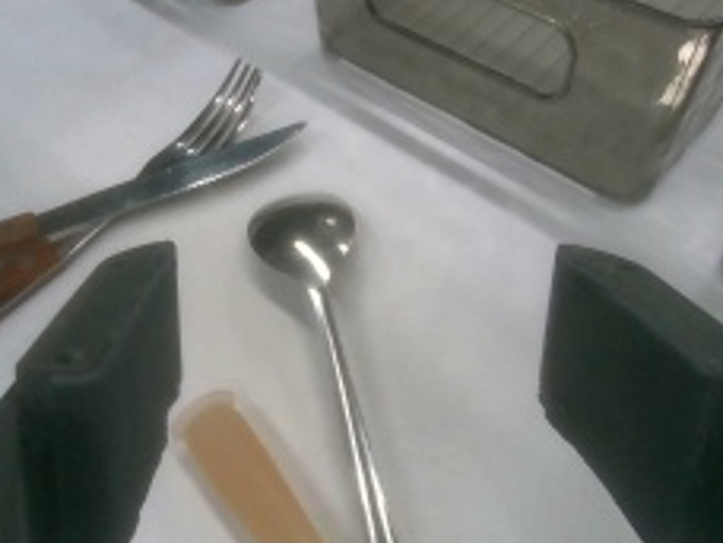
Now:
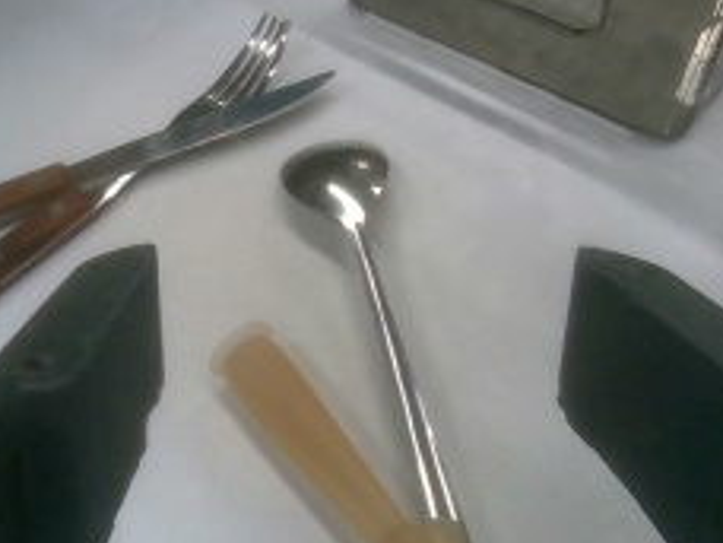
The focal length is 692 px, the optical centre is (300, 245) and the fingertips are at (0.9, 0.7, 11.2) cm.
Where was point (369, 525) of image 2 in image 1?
out of view
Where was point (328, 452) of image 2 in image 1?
[282, 528]
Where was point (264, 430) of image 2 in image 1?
[223, 501]
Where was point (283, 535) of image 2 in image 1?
out of view
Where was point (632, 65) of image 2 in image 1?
[596, 129]
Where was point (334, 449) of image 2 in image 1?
[289, 525]
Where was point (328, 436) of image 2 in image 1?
[284, 512]
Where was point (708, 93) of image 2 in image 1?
[670, 158]
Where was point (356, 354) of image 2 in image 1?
[316, 420]
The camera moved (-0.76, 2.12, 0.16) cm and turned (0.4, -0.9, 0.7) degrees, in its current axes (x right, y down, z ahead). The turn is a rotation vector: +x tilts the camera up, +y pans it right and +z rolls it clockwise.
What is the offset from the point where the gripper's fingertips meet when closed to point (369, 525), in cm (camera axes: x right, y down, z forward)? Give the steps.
In image 1: out of view, so can't triangulate
Depth ≈ 16.4 cm
Right of the camera = (x - centre x) * depth / focal length = (369 - 300) * 16.4 / 692 = 1.6 cm
Down from the camera = (y - centre y) * depth / focal length = (525 - 245) * 16.4 / 692 = 6.6 cm
From the fingertips = (right, down, depth) - fingertips = (1.6, 6.6, 16.4) - (0.9, 0.7, 11.2) = (0.7, 5.9, 5.2) cm
Between the fingers? no
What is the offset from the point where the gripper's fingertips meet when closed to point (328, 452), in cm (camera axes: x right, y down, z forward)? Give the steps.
In image 1: (282, 528)
Lens distortion: small
Without the rotation = (282, 528) rotated by (-0.4, 0.9, -0.7) degrees = (296, 534)
Parallax in y = 534 - 452 = 82 px
Pixels from centre = 534 - 245 = 289 px
Depth = (focal length * move down - pixels from centre * move ahead) / parallax = (692 * 2.12 - 289 * 0.16) / 82 = (1467.04 - 46.24) / 82 = 1420.8 / 82 = 17.3 cm
Right of the camera = (x - centre x) * depth / focal length = (328 - 300) * 17.3 / 692 = 0.7 cm
Down from the camera = (y - centre y) * depth / focal length = (452 - 245) * 17.3 / 692 = 5.2 cm
From the fingertips = (right, down, depth) - fingertips = (0.7, 5.2, 17.3) - (0.9, 0.7, 11.2) = (-0.2, 4.5, 6.1) cm
Between the fingers? no
